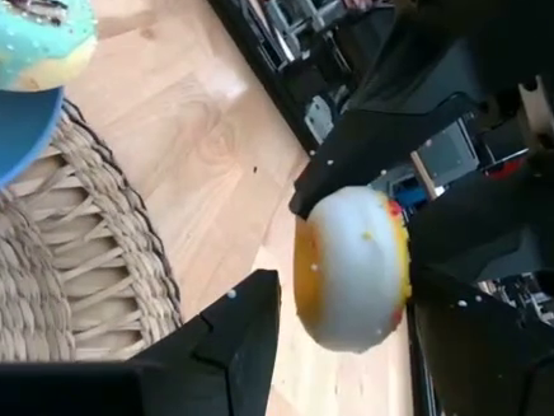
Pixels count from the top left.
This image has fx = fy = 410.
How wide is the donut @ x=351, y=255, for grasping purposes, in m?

It's about 0.026 metres across.

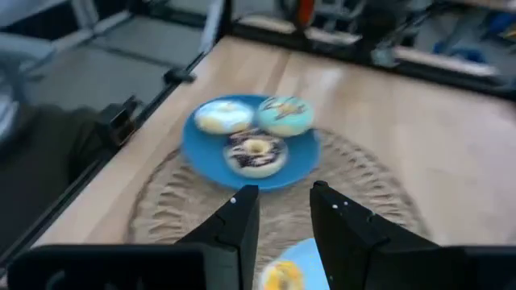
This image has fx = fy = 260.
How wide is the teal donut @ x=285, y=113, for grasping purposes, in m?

It's about 0.080 metres across.

